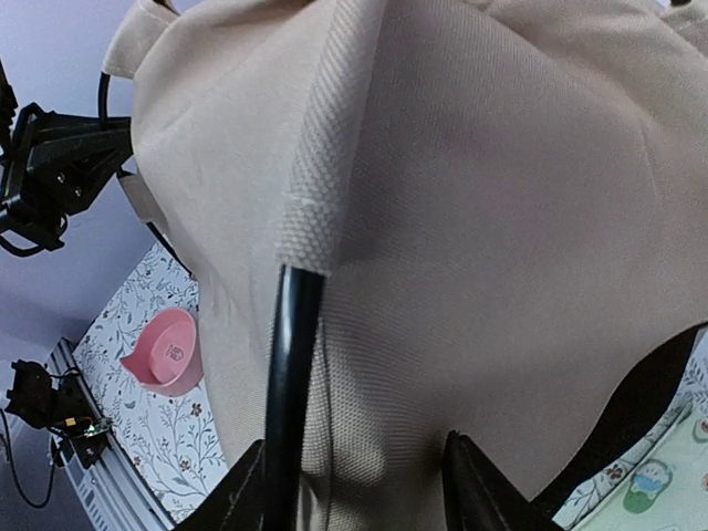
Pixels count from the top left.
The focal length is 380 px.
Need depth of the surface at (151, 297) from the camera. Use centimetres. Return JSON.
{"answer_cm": 59.2}
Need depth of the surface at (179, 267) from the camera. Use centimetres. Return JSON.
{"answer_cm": 61.0}
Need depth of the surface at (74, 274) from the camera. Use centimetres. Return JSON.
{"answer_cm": 61.7}
